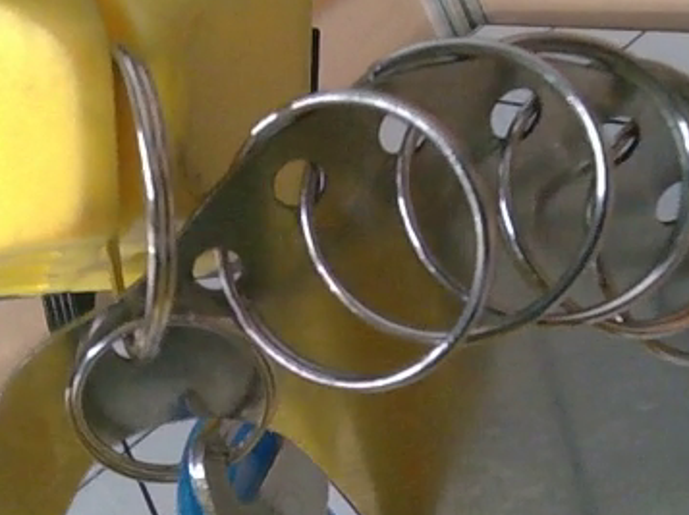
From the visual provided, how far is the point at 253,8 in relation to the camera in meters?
0.068

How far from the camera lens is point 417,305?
95 millimetres

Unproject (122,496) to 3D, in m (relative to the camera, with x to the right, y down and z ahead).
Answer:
(-0.148, 0.159, 0.484)

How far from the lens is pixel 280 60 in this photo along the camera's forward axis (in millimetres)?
75

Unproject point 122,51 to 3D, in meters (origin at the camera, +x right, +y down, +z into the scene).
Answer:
(-0.016, -0.014, 0.054)

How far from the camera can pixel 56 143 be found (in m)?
0.053

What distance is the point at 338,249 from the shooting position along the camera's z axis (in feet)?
0.293

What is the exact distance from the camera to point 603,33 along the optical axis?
2.127ft

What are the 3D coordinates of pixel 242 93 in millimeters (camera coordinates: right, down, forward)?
(-9, -14, 67)

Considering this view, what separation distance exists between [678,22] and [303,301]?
0.614 meters

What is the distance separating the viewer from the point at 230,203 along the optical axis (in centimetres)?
6.9

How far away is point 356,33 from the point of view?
2.637ft

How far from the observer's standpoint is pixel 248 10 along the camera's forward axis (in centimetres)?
6.7
